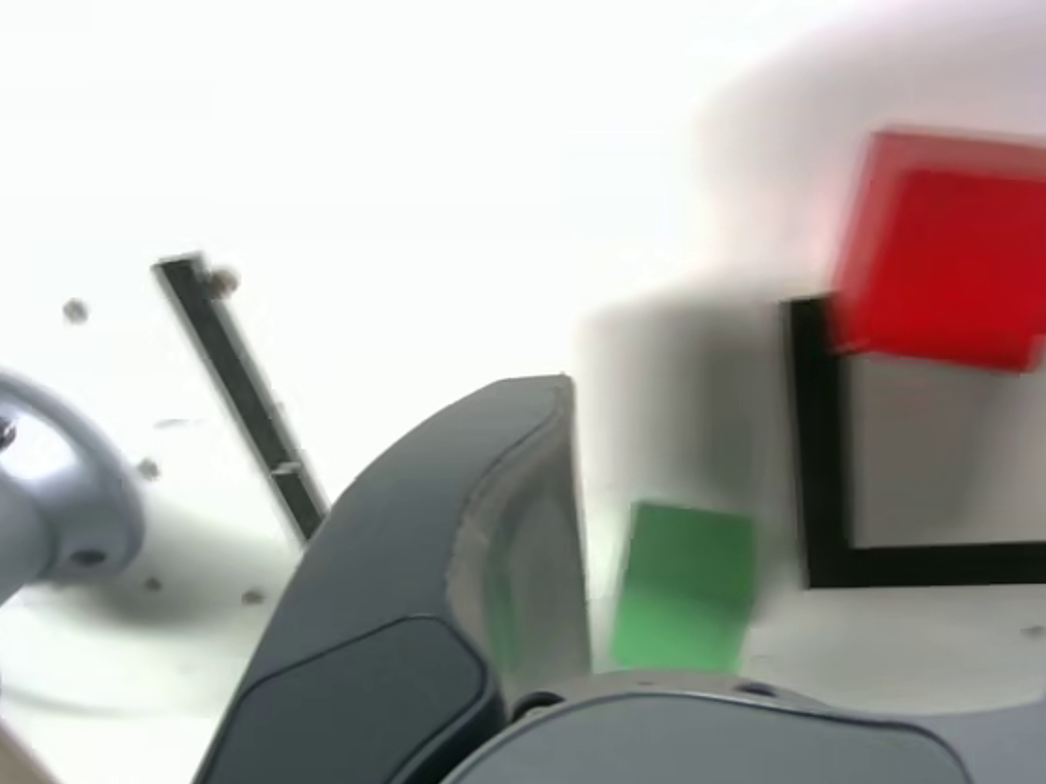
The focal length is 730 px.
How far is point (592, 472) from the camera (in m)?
0.241
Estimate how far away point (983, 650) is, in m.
0.249
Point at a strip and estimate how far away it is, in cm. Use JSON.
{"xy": [244, 393], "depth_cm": 25.4}
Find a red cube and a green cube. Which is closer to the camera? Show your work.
Red cube: at (975, 244), depth ≈ 14.3 cm
Green cube: at (683, 586), depth ≈ 21.3 cm
Compare the depths: 14.3 < 21.3
Closer to the camera: red cube
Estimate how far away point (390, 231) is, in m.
0.209
